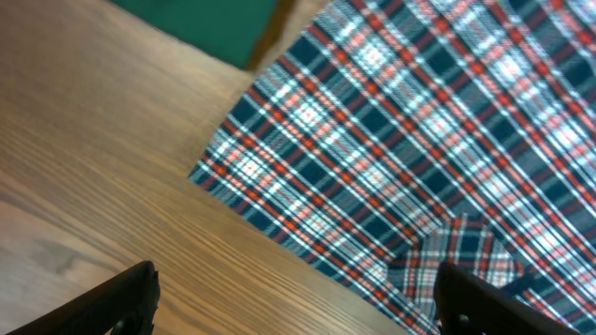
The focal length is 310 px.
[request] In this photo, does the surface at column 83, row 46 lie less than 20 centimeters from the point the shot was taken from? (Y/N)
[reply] N
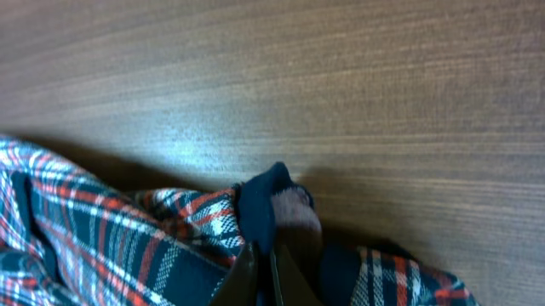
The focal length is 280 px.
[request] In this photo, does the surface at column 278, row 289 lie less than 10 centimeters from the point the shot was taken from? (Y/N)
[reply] Y
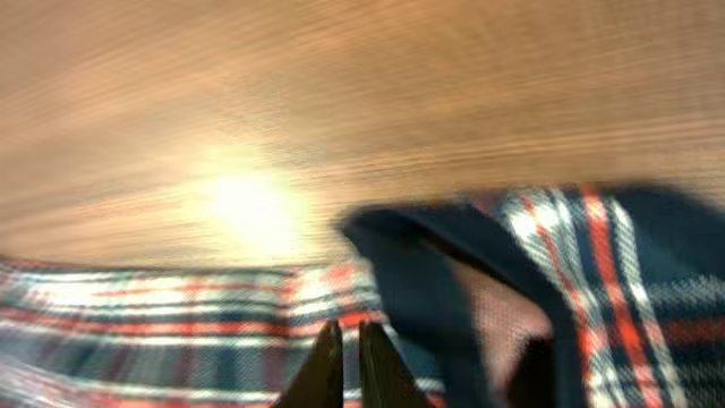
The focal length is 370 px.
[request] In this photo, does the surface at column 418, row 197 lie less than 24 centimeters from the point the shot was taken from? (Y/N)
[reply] Y
